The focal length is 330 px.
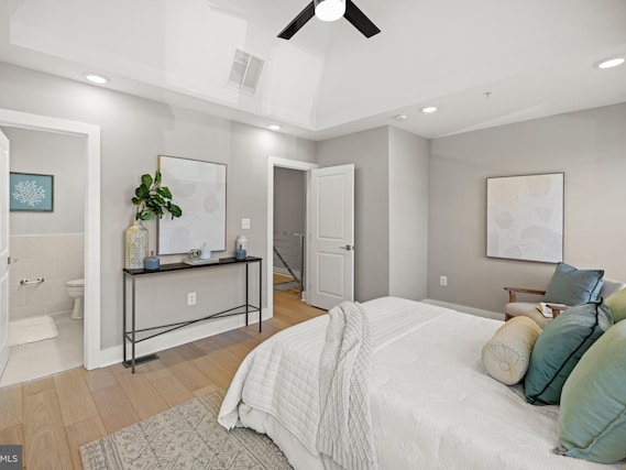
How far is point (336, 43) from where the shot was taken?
10.2 ft

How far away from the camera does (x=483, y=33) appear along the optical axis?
261 centimetres

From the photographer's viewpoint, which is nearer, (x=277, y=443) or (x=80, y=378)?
(x=277, y=443)

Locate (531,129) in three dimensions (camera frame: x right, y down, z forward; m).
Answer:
(2.40, -1.16, 3.73)

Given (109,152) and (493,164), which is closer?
(109,152)

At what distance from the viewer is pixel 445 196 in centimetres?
445

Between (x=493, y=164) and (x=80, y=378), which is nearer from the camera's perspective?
(x=80, y=378)

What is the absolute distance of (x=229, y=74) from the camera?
3079 millimetres

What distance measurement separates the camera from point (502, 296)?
402 cm

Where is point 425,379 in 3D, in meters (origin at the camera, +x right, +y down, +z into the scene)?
(0.49, 0.64, 1.48)

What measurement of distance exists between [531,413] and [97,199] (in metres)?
3.15

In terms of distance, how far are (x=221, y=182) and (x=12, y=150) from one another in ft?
8.73

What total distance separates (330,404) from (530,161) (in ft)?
11.9

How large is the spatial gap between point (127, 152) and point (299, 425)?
2652 mm

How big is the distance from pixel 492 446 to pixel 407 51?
297 centimetres

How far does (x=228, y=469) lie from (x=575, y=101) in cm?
414

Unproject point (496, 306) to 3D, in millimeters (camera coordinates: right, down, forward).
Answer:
(2201, 860, 4052)

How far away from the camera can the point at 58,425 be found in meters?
1.97

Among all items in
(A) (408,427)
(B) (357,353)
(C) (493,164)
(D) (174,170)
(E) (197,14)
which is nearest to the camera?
(A) (408,427)

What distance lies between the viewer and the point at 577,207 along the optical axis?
138 inches

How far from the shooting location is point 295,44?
304cm

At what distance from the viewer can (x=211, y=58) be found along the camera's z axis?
284 centimetres

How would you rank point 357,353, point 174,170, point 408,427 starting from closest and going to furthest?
1. point 408,427
2. point 357,353
3. point 174,170
